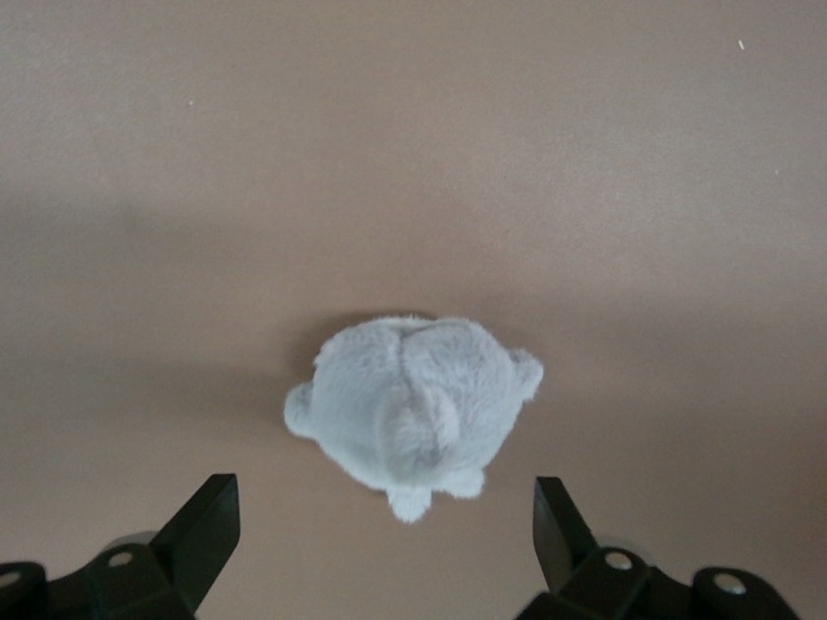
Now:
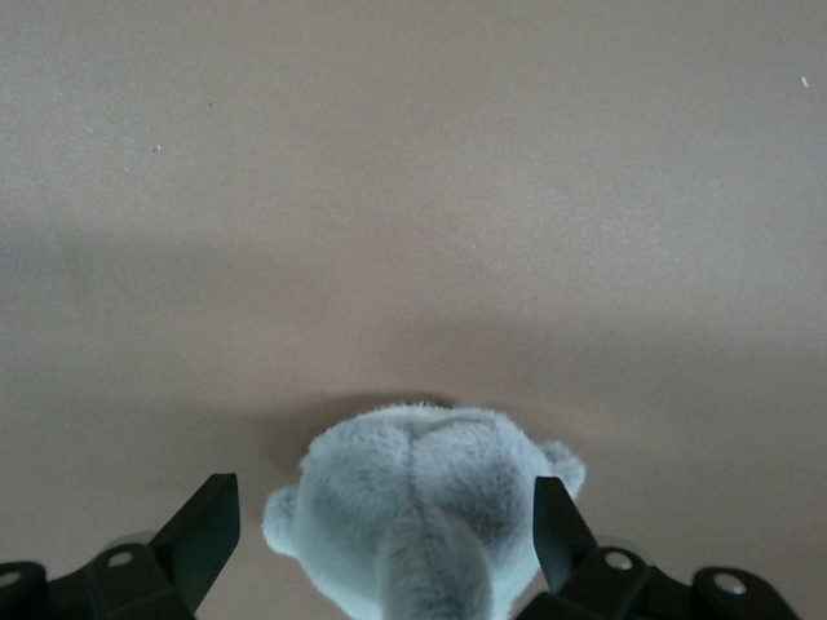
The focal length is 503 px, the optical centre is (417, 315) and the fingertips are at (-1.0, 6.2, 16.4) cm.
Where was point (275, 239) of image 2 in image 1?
[289, 181]
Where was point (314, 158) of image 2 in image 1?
[321, 112]
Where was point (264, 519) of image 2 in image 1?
[284, 409]
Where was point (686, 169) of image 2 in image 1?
[637, 122]
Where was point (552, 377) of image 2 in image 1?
[520, 298]
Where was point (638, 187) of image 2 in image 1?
[596, 137]
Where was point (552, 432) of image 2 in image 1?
[519, 343]
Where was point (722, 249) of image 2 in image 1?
[667, 192]
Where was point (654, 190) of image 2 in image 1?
[609, 140]
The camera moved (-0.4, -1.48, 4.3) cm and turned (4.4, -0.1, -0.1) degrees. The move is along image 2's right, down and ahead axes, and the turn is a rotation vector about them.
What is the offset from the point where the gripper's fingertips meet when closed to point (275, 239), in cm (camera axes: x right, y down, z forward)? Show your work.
Match in image 1: (289, 181)
Lens distortion: small
Corrected for the turn = (289, 181) rotated by (-4.4, 0.1, 0.1) degrees = (292, 221)
Shift in y = 221 - 239 = -18 px
Pixels from centre = 221 - 315 = -94 px
Depth = (focal length * move down - pixels from centre * move ahead) / shift = (503 * (-1.48) - (-94) * 4.3) / (-18) = (-744.44 - (-404.2)) / (-18) = -340.24 / (-18) = 18.9 cm
Right of the camera = (x - centre x) * depth / focal length = (275 - 417) * 18.9 / 503 = -5.3 cm
Down from the camera = (y - centre y) * depth / focal length = (239 - 315) * 18.9 / 503 = -2.9 cm
From the fingertips = (right, down, depth) - fingertips = (-5.3, -2.9, 18.9) - (-1.0, 6.2, 16.4) = (-4.3, -9.1, 2.5) cm
Between the fingers? no
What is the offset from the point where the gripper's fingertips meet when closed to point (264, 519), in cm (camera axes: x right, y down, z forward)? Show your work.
Match in image 1: (284, 409)
Lens distortion: small
Corrected for the turn = (284, 409) rotated by (-4.4, 0.1, 0.1) degrees = (282, 449)
Shift in y = 449 - 519 = -70 px
Pixels from centre = 449 - 315 = 134 px
Depth = (focal length * move down - pixels from centre * move ahead) / shift = (503 * (-1.48) - 134 * 4.3) / (-70) = (-744.44 - 576.2) / (-70) = -1320.64 / (-70) = 18.9 cm
Right of the camera = (x - centre x) * depth / focal length = (264 - 417) * 18.9 / 503 = -5.7 cm
Down from the camera = (y - centre y) * depth / focal length = (519 - 315) * 18.9 / 503 = 7.7 cm
From the fingertips = (right, down, depth) - fingertips = (-5.7, 7.7, 18.9) - (-1.0, 6.2, 16.4) = (-4.7, 1.5, 2.5) cm
Between the fingers? no
